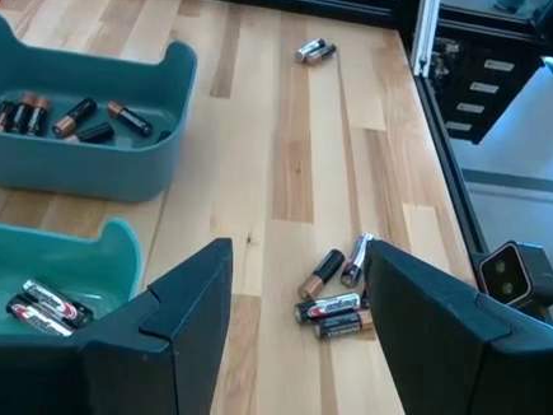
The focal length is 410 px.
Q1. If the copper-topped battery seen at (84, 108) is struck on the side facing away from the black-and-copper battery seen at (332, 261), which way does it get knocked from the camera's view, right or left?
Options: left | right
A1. right

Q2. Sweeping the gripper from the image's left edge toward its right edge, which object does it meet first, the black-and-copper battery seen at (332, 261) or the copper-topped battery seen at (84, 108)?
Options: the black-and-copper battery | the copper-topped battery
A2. the copper-topped battery

